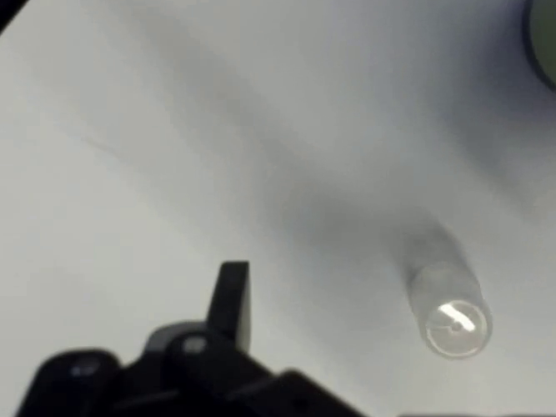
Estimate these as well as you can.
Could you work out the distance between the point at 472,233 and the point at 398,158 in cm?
3.7 cm

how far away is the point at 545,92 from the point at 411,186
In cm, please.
5.4 cm

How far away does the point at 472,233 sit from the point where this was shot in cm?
21.3 cm

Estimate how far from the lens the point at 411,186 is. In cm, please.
21.4 cm

